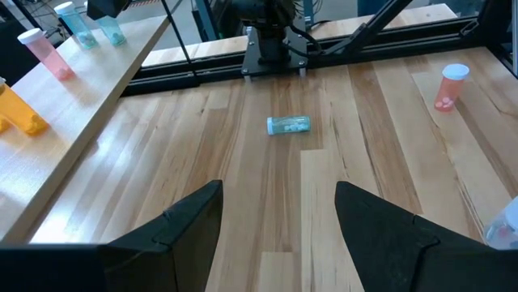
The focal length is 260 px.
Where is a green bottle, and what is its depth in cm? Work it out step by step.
Position in the image: (288, 126)
Endpoints: (267, 126), (310, 124)
Size in the image = √((310 − 267)² + (126 − 124)²) = 43 px
Real size ≈ 6.4 cm
Distance from the camera = focal length × real size ÷ size in the image = 260 × 6.4 ÷ 43 = 38.7 cm
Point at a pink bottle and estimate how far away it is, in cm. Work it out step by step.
Position in the image: (447, 86)
Endpoints: (441, 82), (459, 91)
Size in the image = √((459 − 441)² + (91 − 82)²) = 20 px
Real size ≈ 2.6 cm
Distance from the camera = focal length × real size ÷ size in the image = 260 × 2.6 ÷ 20 = 33.8 cm
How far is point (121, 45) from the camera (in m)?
0.398
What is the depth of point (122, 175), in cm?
42.1
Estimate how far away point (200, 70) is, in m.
0.556
